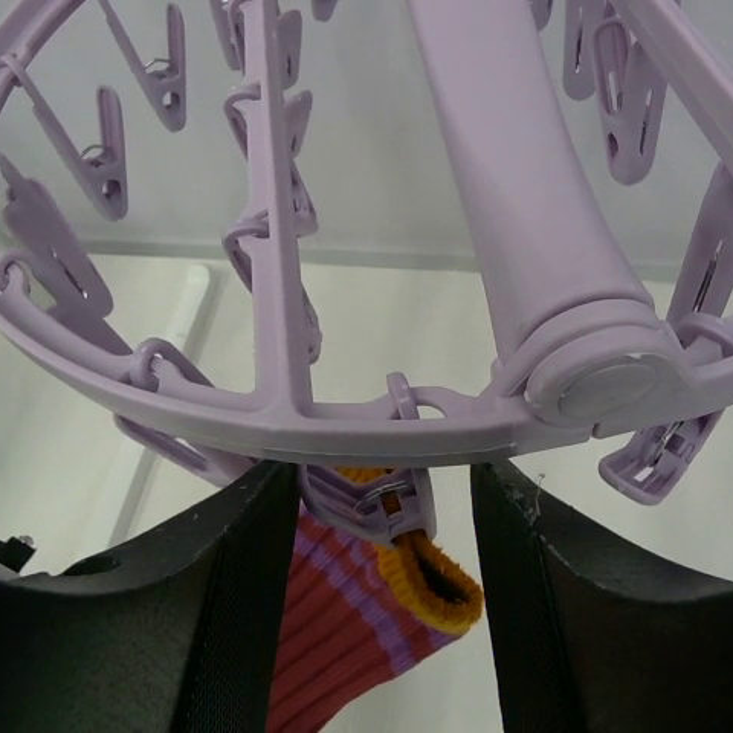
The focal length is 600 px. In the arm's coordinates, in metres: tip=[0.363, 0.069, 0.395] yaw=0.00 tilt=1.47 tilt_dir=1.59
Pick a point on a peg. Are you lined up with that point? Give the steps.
Peg: pixel (370, 492)
Spot straight below the gripper: (459, 673)
Error right in the image ≈ -0.003 m
Error up in the image ≈ -0.011 m, ignoring height (the point only appears above the landing spot because of the viewpoint)
Image right, in the arm's axes = (cos(yaw), sin(yaw)) = (cos(0.00), sin(0.00)) = (1.000, 0.000)
Image up, in the arm's axes = (-sin(yaw), cos(yaw)) = (0.000, 1.000)
Move = error right × image right + error up × image up = -0.003 × (1.000, 0.000) + (-0.011) × (0.000, 1.000) = (-0.003, -0.011) m
Target = tip + move = (0.363, 0.069) + (-0.003, -0.011) = (0.360, 0.058) m
Distance to move = √((-0.003)² + (-0.011)²) = 0.011 m
Lined up (within 0.02 m)? 0.011 < 0.02, so yes
